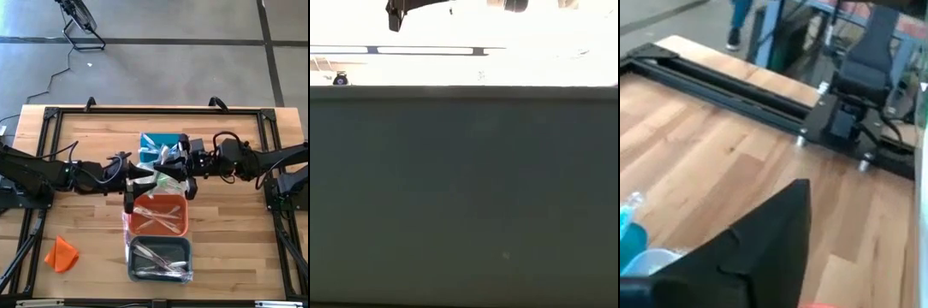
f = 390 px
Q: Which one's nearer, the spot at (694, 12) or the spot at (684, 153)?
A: the spot at (684, 153)
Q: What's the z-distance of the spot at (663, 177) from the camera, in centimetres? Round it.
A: 51 cm
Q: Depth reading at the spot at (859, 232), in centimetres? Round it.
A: 49 cm
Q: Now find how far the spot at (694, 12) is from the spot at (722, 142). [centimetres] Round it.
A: 299 cm
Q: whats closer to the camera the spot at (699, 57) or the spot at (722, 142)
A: the spot at (722, 142)
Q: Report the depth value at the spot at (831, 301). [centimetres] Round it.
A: 41 cm
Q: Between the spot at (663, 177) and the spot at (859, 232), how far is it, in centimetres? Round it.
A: 25 cm
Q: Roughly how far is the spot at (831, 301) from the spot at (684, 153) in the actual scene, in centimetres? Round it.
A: 28 cm
